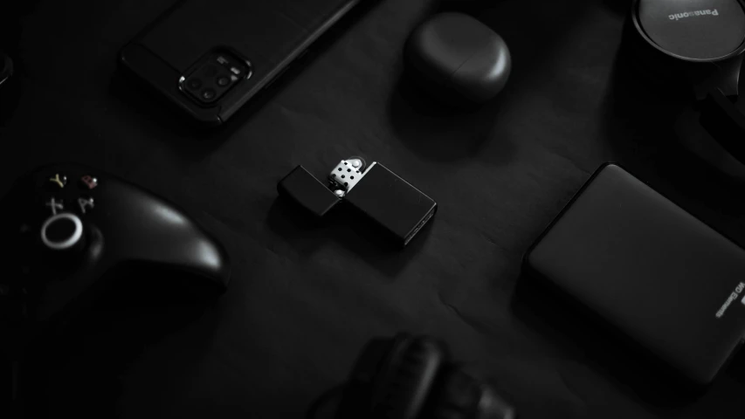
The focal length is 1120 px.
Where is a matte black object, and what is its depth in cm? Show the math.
Location: (364, 199)
Edges: (282, 180), (432, 215)
Size in the image = √((432 - 282)² + (215 - 180)²) = 154 px
Real size ≈ 7.2 cm
Distance from the camera = focal length × real size / size in the image = 1120 × 7.2 / 154 = 52.4 cm
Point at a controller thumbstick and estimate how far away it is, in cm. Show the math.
Location: (63, 233)
Edges: (41, 230), (84, 236)
Size in the image = √((84 - 41)² + (236 - 230)²) = 43 px
Real size ≈ 1.8 cm
Distance from the camera = focal length × real size / size in the image = 1120 × 1.8 / 43 = 46.9 cm
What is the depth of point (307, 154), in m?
0.549
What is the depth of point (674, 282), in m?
0.500
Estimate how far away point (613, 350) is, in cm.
50.3
